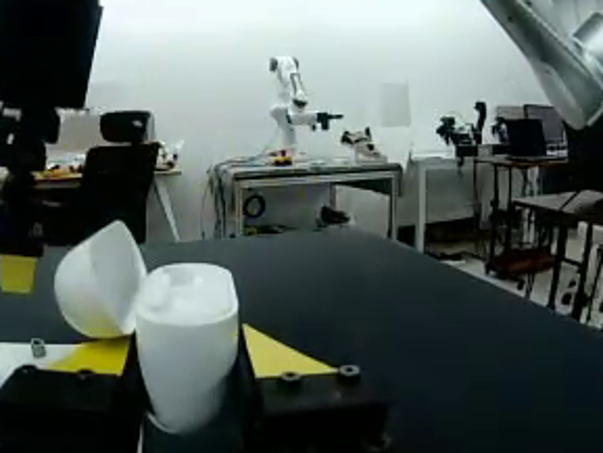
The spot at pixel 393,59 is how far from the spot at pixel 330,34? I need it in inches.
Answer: Just about 21.9 inches.
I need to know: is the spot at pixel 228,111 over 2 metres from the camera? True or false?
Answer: True.
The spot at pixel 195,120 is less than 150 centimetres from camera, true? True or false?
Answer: False.
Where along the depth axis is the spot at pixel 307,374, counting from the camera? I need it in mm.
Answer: Approximately 93 millimetres.
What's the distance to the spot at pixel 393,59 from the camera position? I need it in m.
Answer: That's 3.301 metres.
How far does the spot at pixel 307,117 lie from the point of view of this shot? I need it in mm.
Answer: I'd estimate 2616 millimetres.
